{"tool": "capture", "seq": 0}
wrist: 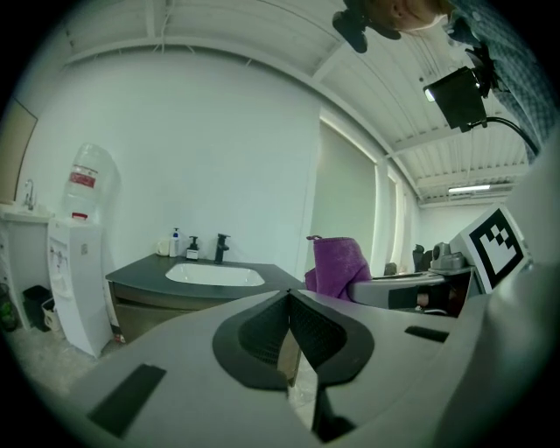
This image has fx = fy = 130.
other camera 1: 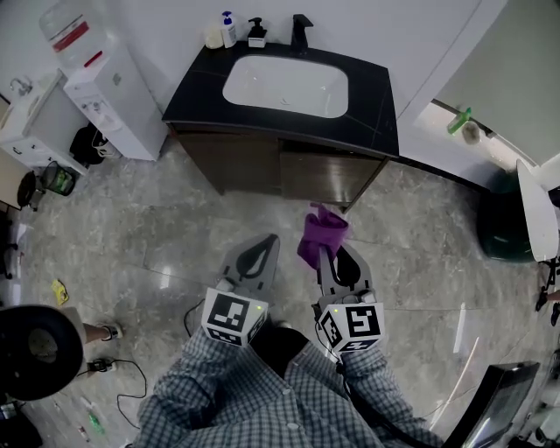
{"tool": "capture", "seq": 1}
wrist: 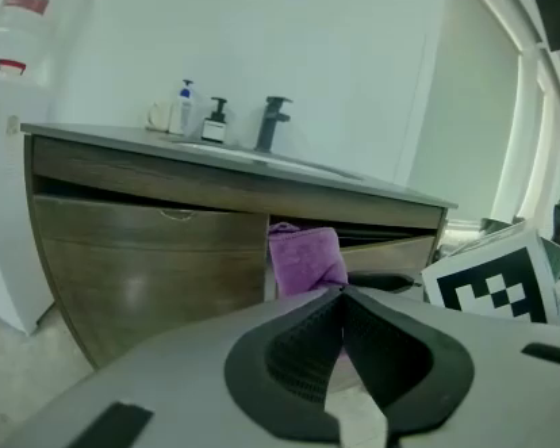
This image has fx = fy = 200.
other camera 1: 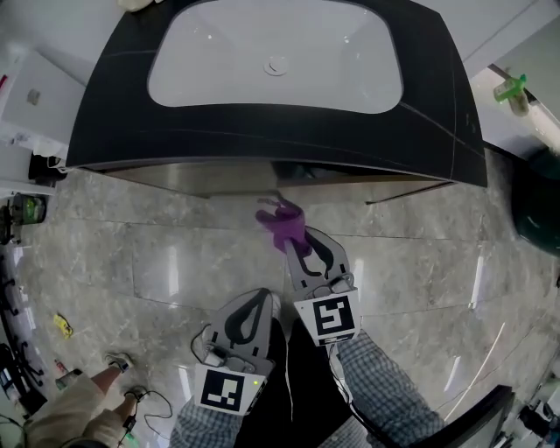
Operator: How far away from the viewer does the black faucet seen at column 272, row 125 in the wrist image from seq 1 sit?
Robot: 0.619 m.
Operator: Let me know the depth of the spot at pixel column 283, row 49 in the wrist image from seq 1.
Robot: 0.592 m.
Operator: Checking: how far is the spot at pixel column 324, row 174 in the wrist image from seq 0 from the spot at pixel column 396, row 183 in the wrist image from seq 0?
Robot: 2.518 m.
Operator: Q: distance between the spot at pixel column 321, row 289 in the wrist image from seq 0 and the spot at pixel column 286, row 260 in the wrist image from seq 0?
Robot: 1.004 m.
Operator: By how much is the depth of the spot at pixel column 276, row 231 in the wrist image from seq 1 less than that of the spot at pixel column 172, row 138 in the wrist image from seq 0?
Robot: 0.470 m.
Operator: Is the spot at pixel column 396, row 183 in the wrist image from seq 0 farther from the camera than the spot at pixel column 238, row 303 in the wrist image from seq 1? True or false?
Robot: True.
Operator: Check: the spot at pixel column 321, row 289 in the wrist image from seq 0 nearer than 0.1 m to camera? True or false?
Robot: False.
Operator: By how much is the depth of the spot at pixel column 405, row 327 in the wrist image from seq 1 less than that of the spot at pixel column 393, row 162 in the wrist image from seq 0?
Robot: 2.181 m.
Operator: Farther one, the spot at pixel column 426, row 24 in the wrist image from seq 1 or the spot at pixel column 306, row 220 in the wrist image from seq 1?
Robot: The spot at pixel column 426, row 24 in the wrist image from seq 1.
